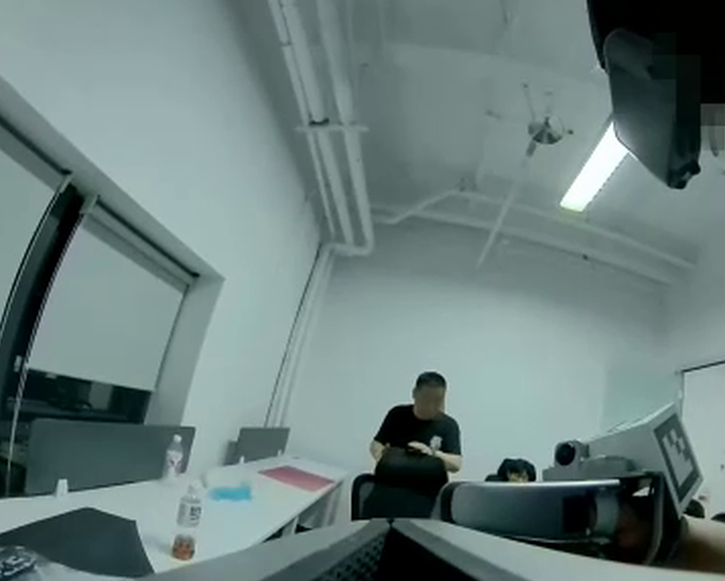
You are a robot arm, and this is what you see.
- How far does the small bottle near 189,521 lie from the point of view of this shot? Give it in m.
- 0.59m
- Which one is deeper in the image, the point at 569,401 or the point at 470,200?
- the point at 470,200
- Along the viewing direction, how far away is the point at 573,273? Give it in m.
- 2.74m
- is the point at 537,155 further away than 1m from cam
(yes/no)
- yes
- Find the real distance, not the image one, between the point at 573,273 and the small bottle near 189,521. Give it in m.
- 3.43m
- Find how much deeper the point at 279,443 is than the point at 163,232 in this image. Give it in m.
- 0.96m
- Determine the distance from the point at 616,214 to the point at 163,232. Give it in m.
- 3.33m
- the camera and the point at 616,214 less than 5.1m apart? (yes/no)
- yes
